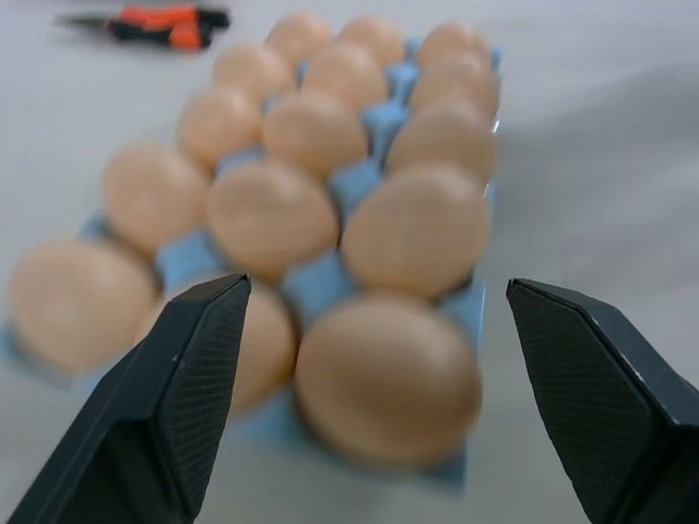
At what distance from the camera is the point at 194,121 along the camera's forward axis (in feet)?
0.589

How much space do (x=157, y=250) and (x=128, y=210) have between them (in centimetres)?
1.8

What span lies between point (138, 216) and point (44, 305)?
4.3 centimetres

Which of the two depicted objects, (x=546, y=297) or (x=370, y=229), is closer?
(x=546, y=297)

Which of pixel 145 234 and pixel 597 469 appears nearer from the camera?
pixel 597 469

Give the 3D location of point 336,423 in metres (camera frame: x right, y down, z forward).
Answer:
(-0.003, 0.036, 0.098)

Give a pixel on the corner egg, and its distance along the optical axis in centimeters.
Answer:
(388, 382), 9.3 centimeters

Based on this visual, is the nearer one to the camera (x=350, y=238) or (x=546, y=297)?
(x=546, y=297)

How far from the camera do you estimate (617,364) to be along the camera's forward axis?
64 millimetres

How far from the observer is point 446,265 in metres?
0.120

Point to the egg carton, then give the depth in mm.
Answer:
[322,287], 128 mm

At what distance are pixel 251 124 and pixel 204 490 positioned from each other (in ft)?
0.491

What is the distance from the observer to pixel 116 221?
15.4cm

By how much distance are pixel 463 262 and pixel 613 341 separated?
0.192 ft

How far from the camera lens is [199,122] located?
17.9 centimetres

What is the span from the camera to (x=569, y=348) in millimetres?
76

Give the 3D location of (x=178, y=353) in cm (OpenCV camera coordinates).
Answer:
(-2.5, 1.3, 6.4)

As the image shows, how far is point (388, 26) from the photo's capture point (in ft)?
0.789

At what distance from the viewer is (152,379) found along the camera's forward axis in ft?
0.197
